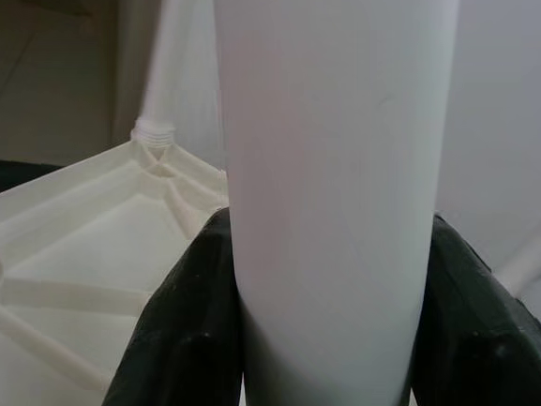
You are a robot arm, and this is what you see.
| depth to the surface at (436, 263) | 6.4 cm |
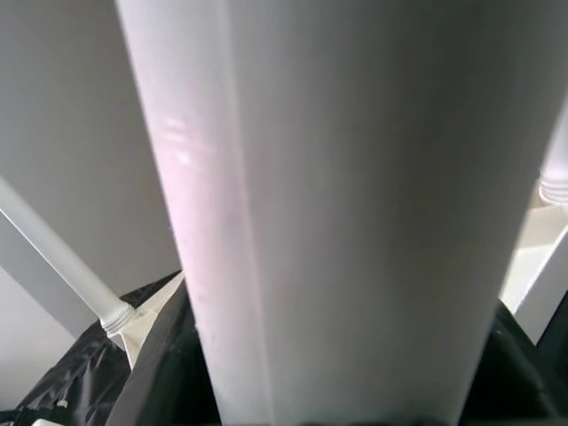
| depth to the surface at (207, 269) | 5.6 cm |
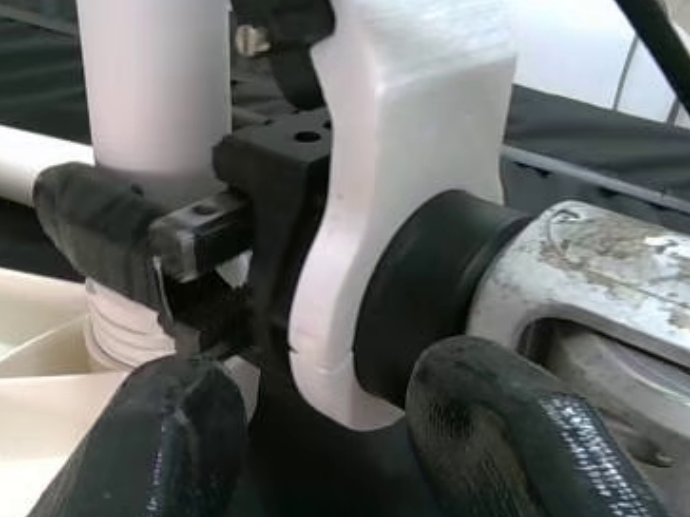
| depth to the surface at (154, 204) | 19.3 cm |
